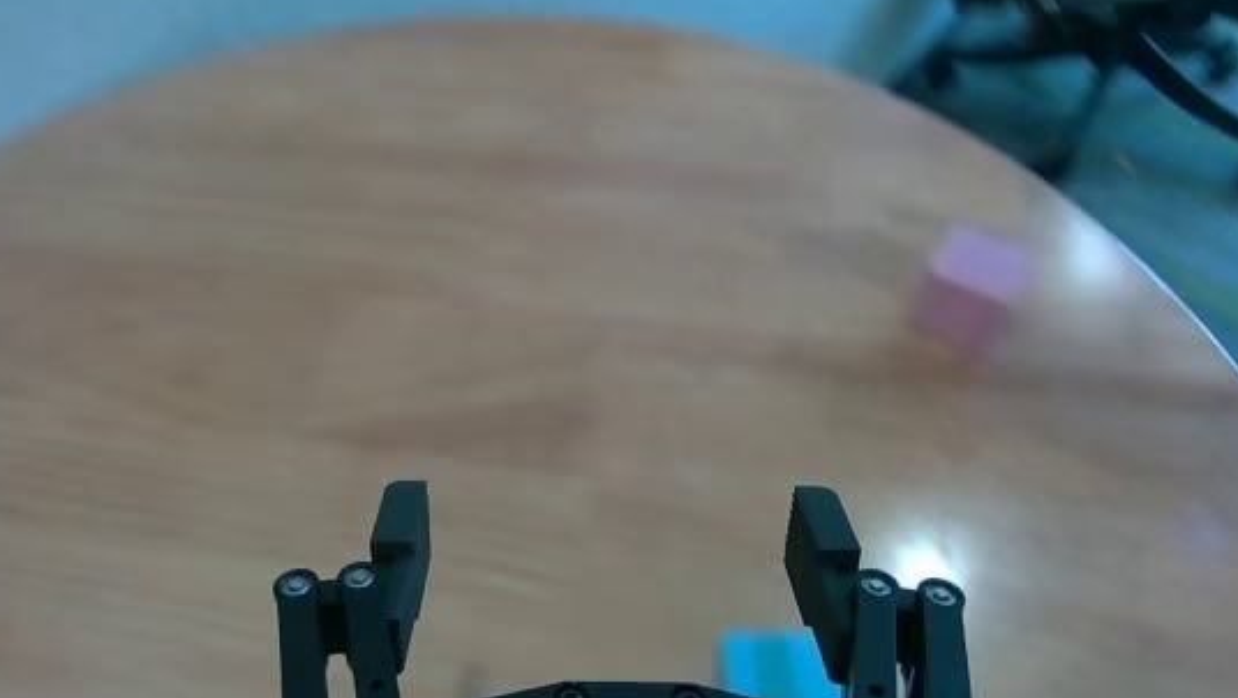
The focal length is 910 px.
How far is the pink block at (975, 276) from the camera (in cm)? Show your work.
Physical size: about 4.1 cm
Edges: (954, 343), (989, 237)
Size in pixels = sqrt((989 - 954)^2 + (343 - 237)^2) = 112 px
Distance from the camera = focal length * physical size / size in pixels = 910 * 4.1 / 112 = 33.3 cm
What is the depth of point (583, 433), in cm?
32.0
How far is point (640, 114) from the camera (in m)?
0.457
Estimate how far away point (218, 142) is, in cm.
44.9
